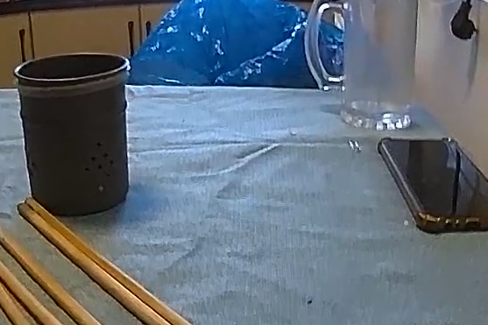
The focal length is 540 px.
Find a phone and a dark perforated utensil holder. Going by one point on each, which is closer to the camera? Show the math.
Phone: at (449, 194), depth: about 36.9 cm
Dark perforated utensil holder: at (69, 96), depth: about 33.2 cm
Depths: 33.2 < 36.9
Closer: dark perforated utensil holder
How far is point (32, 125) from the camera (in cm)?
34.6
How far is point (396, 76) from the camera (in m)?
0.52
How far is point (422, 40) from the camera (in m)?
0.96
